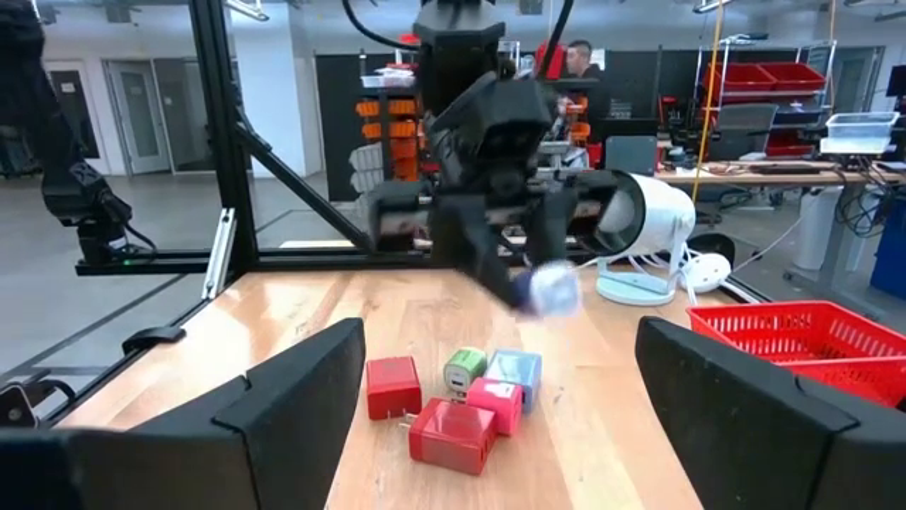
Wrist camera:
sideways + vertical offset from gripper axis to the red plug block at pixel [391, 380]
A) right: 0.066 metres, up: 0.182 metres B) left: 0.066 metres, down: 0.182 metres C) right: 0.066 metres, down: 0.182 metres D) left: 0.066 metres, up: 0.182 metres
B
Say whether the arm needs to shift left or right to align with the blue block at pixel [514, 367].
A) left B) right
B
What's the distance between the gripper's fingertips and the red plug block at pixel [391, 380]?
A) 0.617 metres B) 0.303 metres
B
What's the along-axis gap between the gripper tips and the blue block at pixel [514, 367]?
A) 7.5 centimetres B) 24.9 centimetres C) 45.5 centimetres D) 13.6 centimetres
B
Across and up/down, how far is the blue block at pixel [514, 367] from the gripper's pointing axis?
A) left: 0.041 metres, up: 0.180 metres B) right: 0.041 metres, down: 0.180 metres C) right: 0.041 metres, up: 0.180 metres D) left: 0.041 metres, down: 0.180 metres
B
